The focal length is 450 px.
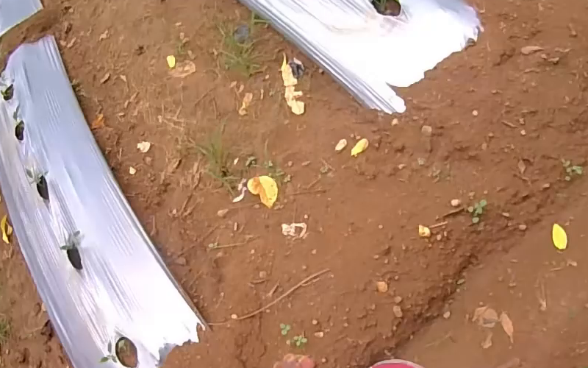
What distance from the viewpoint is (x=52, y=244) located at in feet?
5.019

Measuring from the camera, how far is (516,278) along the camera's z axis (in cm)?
120.0

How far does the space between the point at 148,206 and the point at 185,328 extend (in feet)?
1.746

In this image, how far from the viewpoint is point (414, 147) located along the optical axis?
1313mm

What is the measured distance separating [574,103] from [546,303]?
2.077ft

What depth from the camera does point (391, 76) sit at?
1346 mm

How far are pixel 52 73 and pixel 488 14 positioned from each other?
1880mm

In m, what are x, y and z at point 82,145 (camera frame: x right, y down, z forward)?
(-0.844, -0.186, 1.658)

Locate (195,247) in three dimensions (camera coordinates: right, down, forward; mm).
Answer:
(-338, 201, 1506)

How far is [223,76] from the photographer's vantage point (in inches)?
68.59

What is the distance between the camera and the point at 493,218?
1.210m

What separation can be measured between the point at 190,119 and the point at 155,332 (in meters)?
0.821

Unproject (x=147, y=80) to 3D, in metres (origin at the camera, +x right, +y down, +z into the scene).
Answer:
(-0.652, -0.465, 1.892)

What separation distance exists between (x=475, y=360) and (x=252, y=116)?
1.139 metres

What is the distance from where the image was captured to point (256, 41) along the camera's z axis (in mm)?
1677

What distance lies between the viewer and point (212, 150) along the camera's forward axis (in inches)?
63.22

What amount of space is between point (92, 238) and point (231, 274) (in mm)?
533

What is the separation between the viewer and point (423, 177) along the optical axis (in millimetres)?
1256
